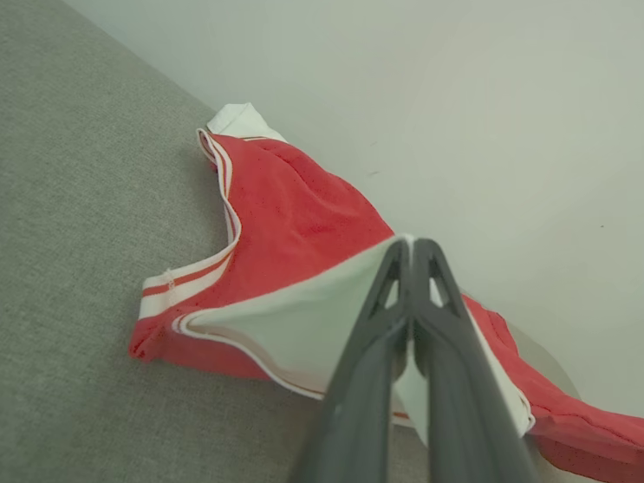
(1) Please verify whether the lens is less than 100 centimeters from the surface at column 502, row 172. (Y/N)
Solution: Y
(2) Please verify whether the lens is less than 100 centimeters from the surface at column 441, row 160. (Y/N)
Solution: Y
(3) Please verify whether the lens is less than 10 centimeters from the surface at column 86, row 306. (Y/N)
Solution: N
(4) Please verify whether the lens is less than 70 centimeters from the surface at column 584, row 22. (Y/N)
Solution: Y
